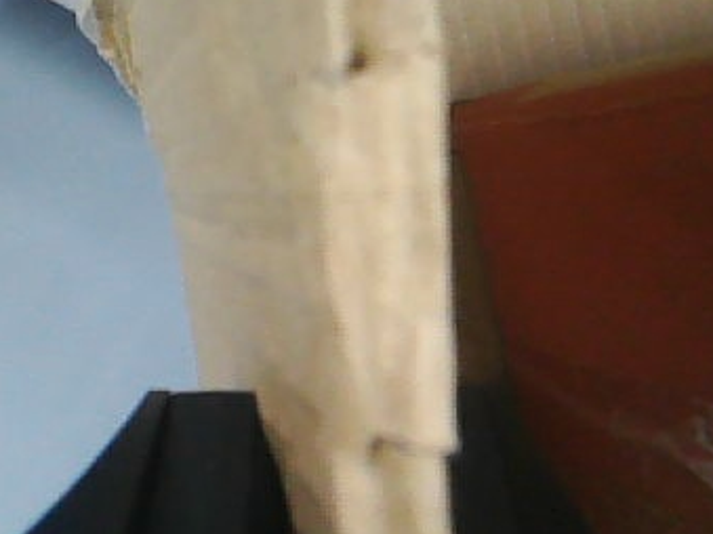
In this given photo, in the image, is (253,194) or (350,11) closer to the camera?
(350,11)

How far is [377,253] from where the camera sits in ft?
0.24

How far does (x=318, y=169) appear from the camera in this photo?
0.247ft

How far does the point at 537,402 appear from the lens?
9.58 inches

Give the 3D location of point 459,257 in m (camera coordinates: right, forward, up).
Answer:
(0.025, 0.258, 0.002)

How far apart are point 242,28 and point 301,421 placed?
35mm

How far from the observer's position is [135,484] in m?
0.09

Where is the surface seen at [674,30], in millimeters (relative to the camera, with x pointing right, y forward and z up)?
(81, 267, 61)

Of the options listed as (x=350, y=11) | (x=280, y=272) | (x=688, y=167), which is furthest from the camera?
(x=688, y=167)

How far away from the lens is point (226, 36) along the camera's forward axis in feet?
0.32

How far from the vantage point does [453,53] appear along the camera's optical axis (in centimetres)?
27.2

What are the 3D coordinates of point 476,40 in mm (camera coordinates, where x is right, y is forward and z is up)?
(32, 272, 60)

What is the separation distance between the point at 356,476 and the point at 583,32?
216 mm

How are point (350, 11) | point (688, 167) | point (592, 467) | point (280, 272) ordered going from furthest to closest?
point (592, 467)
point (688, 167)
point (280, 272)
point (350, 11)

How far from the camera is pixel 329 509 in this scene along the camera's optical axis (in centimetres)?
8.0

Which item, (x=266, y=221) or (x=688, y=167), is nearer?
(x=266, y=221)

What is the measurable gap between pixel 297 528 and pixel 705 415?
0.12m

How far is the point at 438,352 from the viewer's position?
2.83 inches

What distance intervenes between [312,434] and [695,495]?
0.14 meters

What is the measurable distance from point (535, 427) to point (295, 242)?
0.17 metres

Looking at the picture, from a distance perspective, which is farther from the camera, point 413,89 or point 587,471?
point 587,471

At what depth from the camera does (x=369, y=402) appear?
0.07 m
